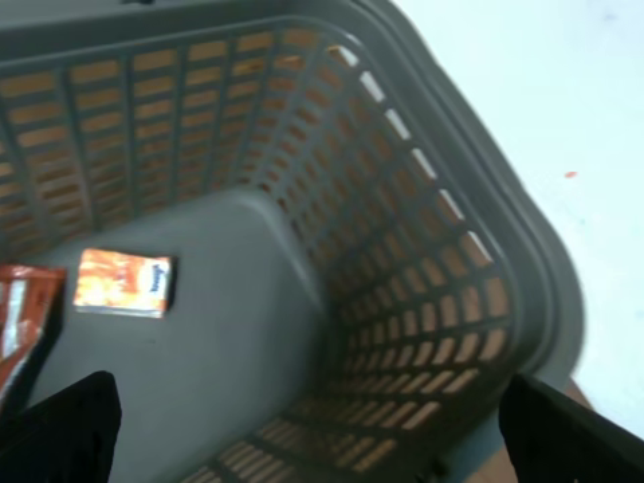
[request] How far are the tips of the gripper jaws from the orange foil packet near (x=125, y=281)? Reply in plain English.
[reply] From the fingertips, the distance to the orange foil packet near (x=125, y=281) comes to 0.328 meters.
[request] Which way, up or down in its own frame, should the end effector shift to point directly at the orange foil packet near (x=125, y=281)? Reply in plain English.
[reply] In the gripper's frame, the vertical direction toward the orange foil packet near (x=125, y=281) is down.
